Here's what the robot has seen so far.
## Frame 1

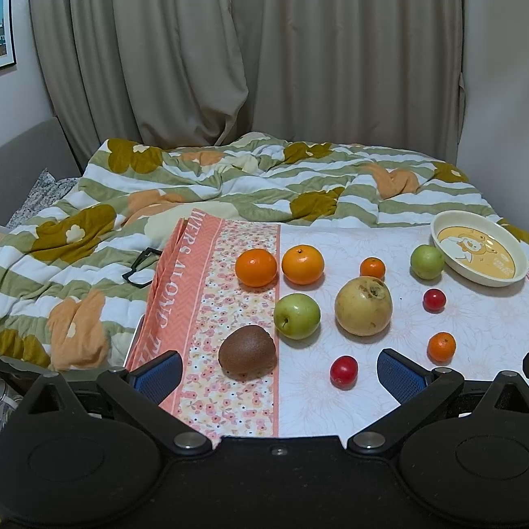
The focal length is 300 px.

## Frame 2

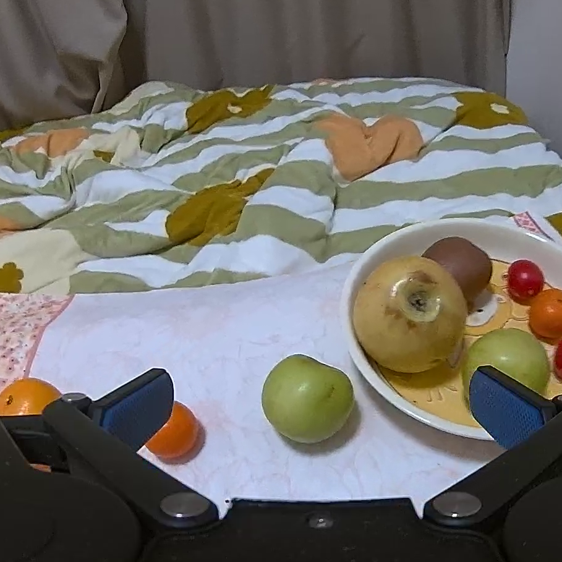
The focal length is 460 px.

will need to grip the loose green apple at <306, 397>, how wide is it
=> Best guess: 2.1 inches.
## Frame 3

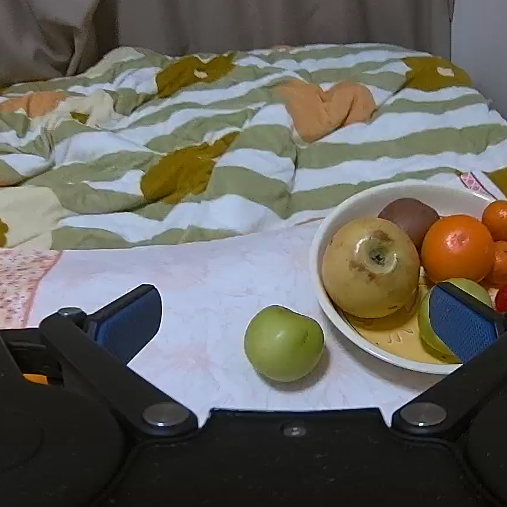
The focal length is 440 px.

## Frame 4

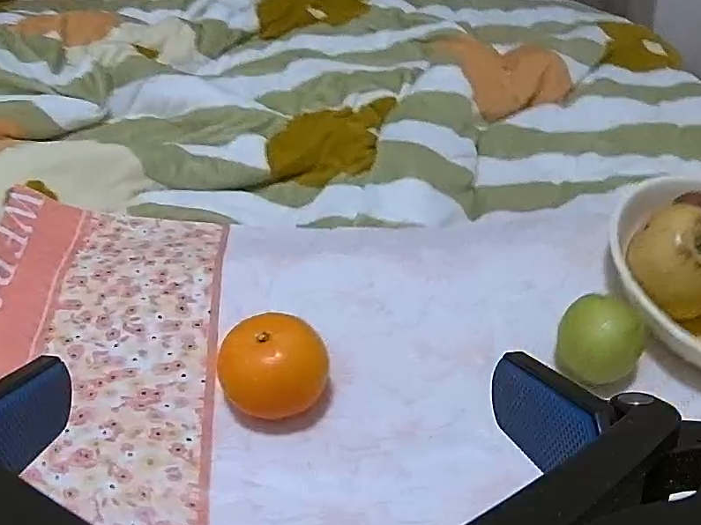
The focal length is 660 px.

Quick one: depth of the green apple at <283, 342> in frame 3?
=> The green apple at <283, 342> in frame 3 sits about 10.5 inches away.
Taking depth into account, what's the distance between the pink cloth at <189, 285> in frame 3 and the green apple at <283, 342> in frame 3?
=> Somewhere around 4.9 inches.
